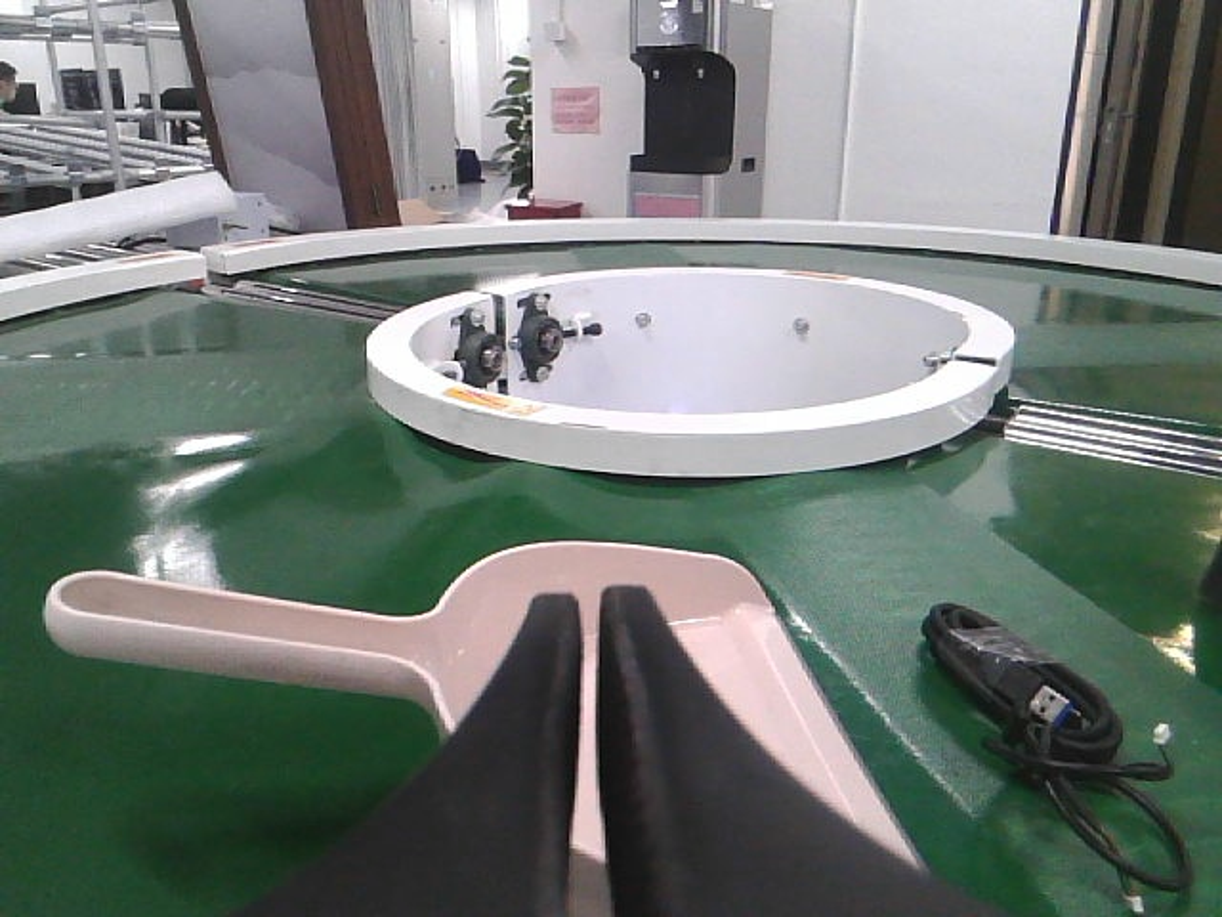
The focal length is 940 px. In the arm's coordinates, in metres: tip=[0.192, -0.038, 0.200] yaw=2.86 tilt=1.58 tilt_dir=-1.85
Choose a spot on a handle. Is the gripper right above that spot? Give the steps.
Handle: pixel (104, 616)
Spot straight below the gripper: below the image
Error right in the image ≈ -0.150 m
Error up in the image ≈ 0.160 m
Image right, in the arm's axes = (cos(yaw), sin(yaw)) = (cos(2.86), sin(2.86)) = (-0.961, 0.278)
Image up, in the arm's axes = (-sin(yaw), cos(yaw)) = (-0.278, -0.961)
Move = error right × image right + error up × image up = -0.150 × (-0.961, 0.278) + 0.160 × (-0.278, -0.961) = (0.100, -0.195) m
New position = tip + move = (0.192, -0.038) + (0.100, -0.195) = (0.292, -0.233) m
Length of the move = √(0.100² + (-0.195)²) = 0.219 m
Lined up (within 0.02 m)? 0.219 ≥ 0.02, so no
